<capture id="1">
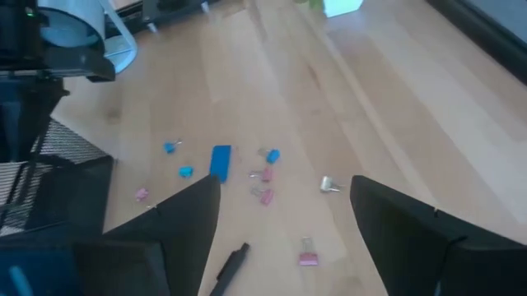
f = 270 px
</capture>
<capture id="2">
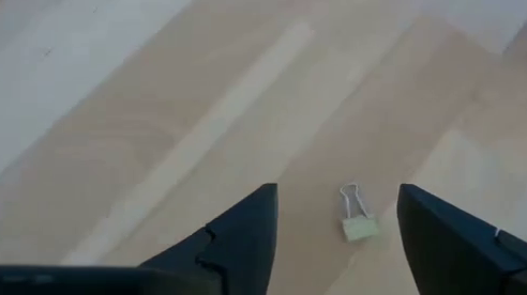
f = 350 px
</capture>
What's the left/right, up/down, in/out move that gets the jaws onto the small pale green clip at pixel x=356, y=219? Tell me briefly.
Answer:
About 1.6 centimetres to the right, 3.2 centimetres down and 3.9 centimetres forward.
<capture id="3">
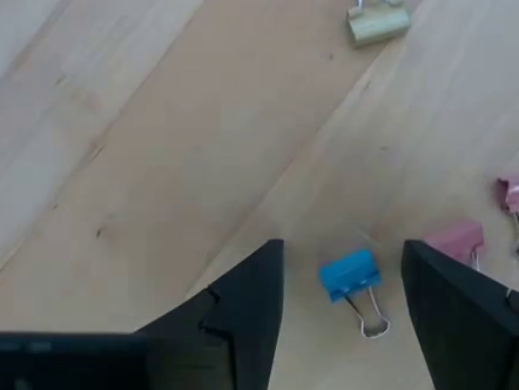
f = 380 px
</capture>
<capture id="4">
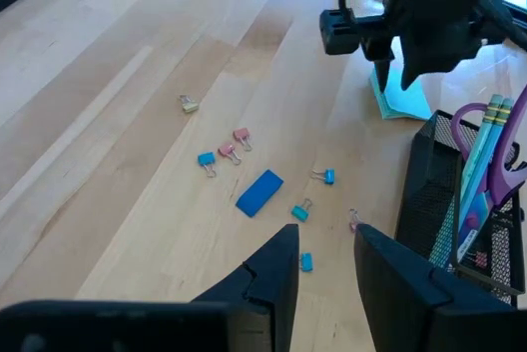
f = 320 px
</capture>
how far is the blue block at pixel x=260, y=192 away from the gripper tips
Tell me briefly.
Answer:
Distance is 20.2 centimetres.
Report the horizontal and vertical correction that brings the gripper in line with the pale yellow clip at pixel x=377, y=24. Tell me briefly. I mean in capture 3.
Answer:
The move is 0.9 centimetres to the right and 6.2 centimetres up.
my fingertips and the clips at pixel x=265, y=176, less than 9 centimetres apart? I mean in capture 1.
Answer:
Nope
